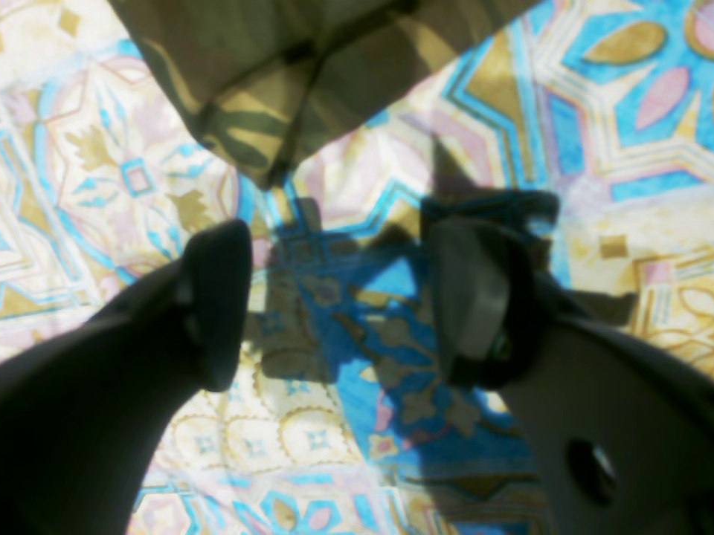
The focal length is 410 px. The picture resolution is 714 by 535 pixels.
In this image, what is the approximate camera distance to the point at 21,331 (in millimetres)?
190

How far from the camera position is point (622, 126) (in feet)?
0.367

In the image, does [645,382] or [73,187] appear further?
[73,187]

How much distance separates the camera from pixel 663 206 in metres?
0.117

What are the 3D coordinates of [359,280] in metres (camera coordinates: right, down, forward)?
(0.001, 0.005, 0.145)

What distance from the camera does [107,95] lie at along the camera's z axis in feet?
0.463

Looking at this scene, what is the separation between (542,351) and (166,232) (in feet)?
0.449

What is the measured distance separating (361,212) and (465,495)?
12.6 cm

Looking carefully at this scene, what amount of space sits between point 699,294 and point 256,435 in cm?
17.5

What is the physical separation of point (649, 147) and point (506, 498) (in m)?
0.139

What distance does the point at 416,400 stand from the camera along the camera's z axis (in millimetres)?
157

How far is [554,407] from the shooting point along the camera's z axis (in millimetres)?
75

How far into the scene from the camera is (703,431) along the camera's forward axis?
0.049m

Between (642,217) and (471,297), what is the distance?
76 millimetres

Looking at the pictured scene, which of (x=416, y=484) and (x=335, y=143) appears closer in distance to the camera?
(x=335, y=143)

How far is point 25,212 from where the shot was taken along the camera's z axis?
0.543 feet

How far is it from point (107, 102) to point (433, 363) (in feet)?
0.492

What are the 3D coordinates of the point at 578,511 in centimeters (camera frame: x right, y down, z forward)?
(3.9, 4.3, 7.0)

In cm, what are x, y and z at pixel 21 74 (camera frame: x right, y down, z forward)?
(-12.2, -7.0, 14.5)

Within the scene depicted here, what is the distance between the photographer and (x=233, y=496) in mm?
198

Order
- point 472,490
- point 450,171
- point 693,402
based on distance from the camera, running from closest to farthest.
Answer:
point 693,402, point 450,171, point 472,490

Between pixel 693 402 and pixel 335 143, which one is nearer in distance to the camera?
pixel 693 402

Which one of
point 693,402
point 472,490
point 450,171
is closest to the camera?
point 693,402
